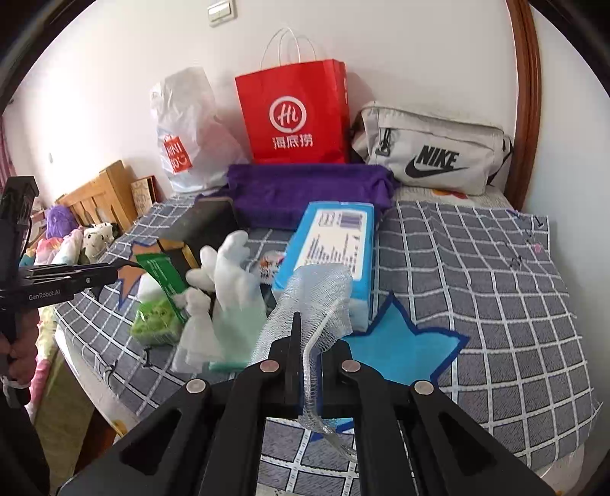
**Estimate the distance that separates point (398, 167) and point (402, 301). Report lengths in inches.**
12.5 in

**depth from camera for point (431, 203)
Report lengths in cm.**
39.6 cm

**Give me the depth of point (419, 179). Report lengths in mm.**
436 mm

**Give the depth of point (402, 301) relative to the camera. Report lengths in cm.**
24.9 cm

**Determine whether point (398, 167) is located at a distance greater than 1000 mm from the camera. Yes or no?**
No

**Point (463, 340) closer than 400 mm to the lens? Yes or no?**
Yes

